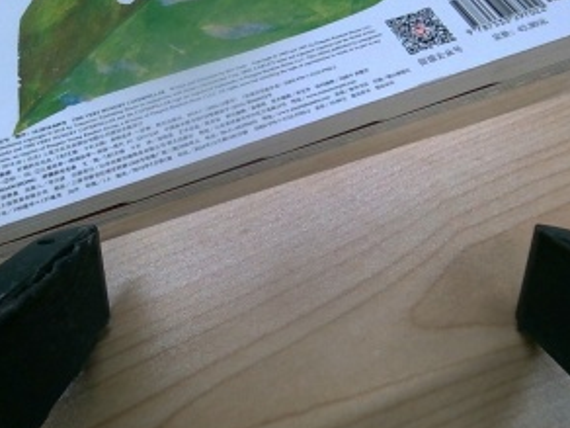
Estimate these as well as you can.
<question>Is pixel (516, 55) in excess of 20 centimetres from the lens?</question>
<answer>no</answer>
<question>If I'm looking through this camera, how far away is the book at (229, 69)?</question>
<answer>11.5 centimetres</answer>
<question>How far is the book at (229, 69) from pixel (444, 233)?</question>
<answer>7.1 centimetres</answer>
